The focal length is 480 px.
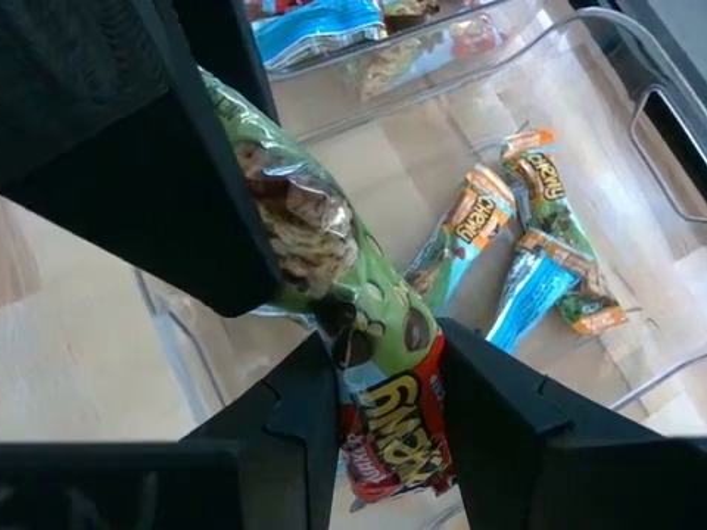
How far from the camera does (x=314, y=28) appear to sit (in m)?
0.29

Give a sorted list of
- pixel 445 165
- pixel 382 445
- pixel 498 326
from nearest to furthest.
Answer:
pixel 382 445
pixel 498 326
pixel 445 165

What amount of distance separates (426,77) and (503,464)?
294 mm

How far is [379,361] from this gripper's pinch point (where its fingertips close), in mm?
27

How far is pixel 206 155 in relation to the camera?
0.07 meters

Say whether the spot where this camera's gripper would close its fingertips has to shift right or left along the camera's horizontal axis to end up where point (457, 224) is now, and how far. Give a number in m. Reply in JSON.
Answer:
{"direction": "right", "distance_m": 0.050}

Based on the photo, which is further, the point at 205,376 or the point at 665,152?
the point at 665,152

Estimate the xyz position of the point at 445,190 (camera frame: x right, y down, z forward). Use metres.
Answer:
(0.060, -0.048, 0.312)

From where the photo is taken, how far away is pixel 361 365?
8.2 centimetres

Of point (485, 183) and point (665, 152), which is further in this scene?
point (665, 152)

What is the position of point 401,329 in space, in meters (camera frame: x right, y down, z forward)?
(0.008, 0.011, 0.084)

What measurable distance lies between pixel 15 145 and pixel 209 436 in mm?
44

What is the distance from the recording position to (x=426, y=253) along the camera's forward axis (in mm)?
289

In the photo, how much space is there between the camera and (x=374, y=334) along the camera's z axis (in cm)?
8.2

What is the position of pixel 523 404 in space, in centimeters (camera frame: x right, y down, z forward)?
(2.4, 2.0, 6.9)

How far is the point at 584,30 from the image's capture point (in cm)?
35.8

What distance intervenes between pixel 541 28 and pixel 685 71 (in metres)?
0.11

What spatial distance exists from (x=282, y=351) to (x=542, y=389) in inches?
8.52

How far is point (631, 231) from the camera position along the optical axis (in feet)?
1.06

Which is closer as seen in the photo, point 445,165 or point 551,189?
point 551,189

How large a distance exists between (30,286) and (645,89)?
42.6 centimetres

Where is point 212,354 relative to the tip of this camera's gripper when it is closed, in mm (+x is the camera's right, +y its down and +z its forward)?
(-90, 32, 161)

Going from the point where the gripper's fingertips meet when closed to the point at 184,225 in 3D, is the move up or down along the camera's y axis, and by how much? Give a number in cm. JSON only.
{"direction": "up", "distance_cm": 2.4}

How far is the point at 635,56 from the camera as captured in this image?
1.147 feet

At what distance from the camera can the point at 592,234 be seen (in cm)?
31.9

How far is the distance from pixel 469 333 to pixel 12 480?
0.08 meters

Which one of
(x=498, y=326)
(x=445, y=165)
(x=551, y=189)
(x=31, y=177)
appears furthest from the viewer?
(x=445, y=165)
